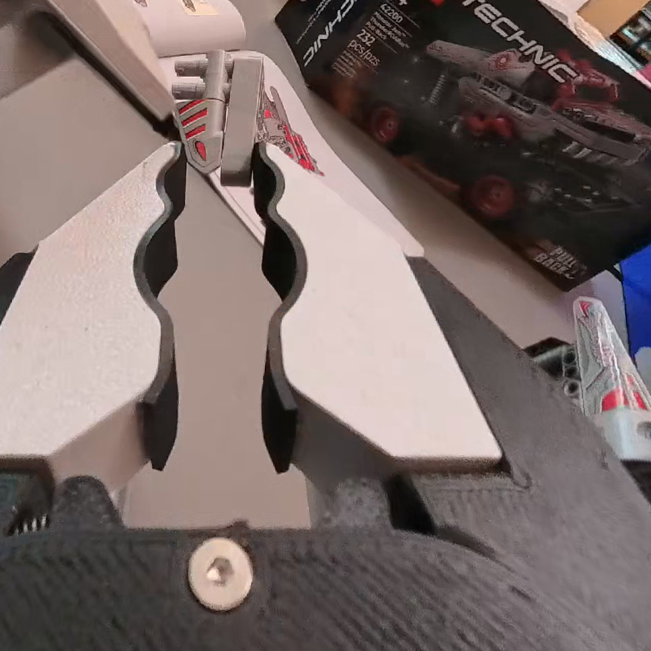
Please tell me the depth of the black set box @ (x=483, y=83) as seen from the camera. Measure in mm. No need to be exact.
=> 373
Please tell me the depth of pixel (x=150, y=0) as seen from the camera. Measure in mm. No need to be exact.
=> 281
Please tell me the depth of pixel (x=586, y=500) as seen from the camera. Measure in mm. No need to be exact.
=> 72
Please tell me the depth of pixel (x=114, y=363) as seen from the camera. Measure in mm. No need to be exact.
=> 73
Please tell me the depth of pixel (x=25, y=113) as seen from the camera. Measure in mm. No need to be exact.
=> 211
